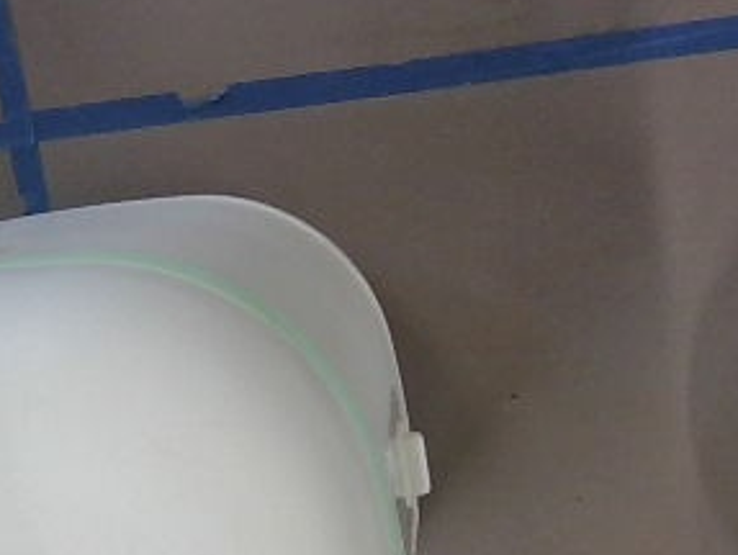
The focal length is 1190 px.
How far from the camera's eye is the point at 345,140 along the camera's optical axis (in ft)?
1.270

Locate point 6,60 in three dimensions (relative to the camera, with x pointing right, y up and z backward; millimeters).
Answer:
(-117, 69, -391)

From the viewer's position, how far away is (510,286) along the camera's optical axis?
0.393m

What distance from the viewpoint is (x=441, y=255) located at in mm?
392

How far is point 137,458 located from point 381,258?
18.3 cm

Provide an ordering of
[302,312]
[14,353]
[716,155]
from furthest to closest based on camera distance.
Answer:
1. [716,155]
2. [302,312]
3. [14,353]

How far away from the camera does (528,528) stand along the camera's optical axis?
410mm

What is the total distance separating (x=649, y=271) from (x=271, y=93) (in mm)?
134

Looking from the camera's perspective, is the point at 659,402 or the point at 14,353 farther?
the point at 659,402

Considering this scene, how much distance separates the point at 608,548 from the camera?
40.9 centimetres

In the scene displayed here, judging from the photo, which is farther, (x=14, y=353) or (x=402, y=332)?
(x=402, y=332)

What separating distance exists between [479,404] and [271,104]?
0.396 ft

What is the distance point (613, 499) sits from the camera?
40.5 centimetres

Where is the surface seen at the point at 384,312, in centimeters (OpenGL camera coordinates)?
(0.5, -1.2, -39.7)

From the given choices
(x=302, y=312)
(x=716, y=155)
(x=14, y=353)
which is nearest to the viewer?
(x=14, y=353)

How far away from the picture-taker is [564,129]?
1.249 ft

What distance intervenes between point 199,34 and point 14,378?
7.44 inches

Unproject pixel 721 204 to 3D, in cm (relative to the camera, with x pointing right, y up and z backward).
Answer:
(11.2, 2.3, -38.2)

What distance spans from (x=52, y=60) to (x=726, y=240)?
223 millimetres

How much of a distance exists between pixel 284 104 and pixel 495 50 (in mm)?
68

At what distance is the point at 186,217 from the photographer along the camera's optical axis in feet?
1.052

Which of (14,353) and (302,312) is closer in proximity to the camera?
(14,353)

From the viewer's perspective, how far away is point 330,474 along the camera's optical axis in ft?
0.771
